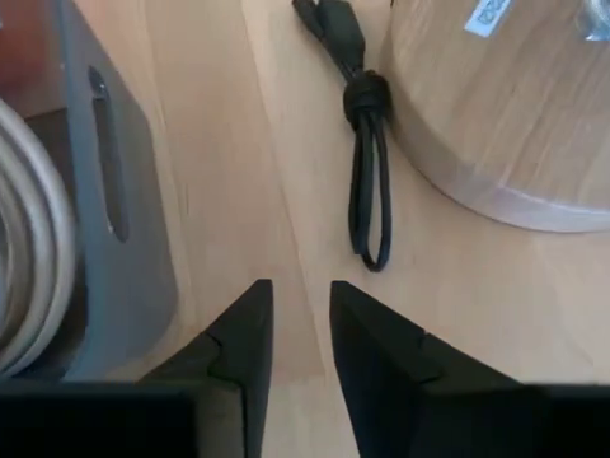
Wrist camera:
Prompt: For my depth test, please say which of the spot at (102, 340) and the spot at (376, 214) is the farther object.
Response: spot at (376, 214)

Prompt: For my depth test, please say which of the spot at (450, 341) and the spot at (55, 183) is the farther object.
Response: spot at (450, 341)

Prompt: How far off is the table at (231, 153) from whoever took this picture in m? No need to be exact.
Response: 0.18

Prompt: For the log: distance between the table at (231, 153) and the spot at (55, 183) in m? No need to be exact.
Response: 0.08

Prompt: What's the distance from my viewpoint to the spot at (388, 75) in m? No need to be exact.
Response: 0.17

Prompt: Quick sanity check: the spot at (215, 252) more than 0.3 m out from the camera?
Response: Nope.

